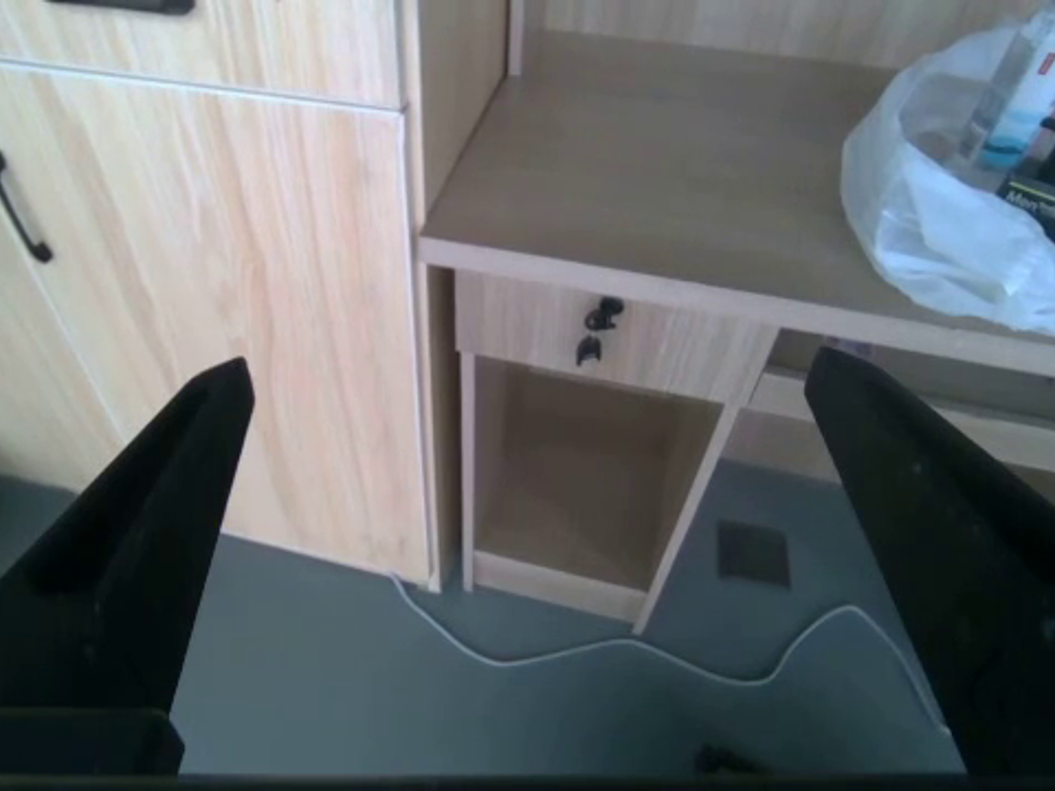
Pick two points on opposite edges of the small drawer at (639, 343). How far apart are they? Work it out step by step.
Physical size ≈ 28.9 cm
Edge pixels: (458, 312), (761, 365)
Apparent size = √((761 - 458)² + (365 - 312)²) = 308 px
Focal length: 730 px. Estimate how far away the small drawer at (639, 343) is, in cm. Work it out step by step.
Distance from the camera = focal length · physical size / apparent size = 730 · 28.9 / 308 = 68.5 cm
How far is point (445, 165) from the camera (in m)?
0.686
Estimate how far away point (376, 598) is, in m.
1.139
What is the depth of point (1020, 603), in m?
0.080
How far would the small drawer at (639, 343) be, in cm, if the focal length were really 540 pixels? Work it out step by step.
Distance from the camera = focal length · physical size / apparent size = 540 · 28.9 / 308 = 50.7 cm
